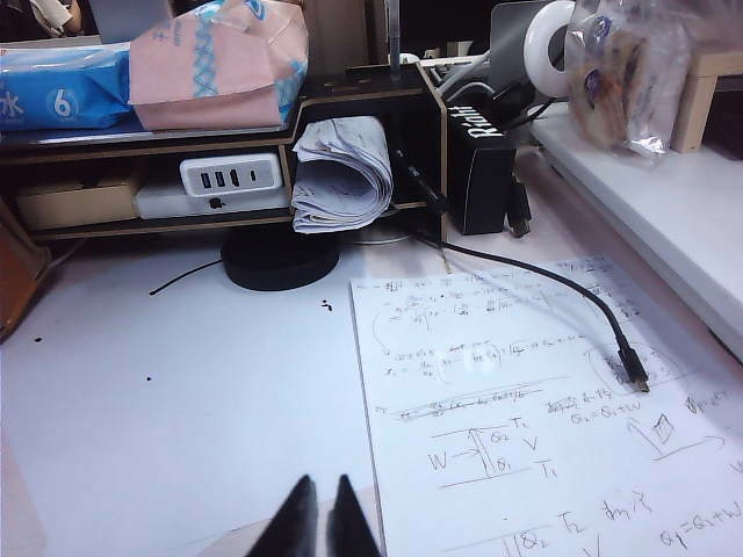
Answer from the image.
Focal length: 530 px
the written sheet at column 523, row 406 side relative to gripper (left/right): Right.
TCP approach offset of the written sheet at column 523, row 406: 0.159 metres.
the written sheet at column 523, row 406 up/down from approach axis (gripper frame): 0.140 metres down.
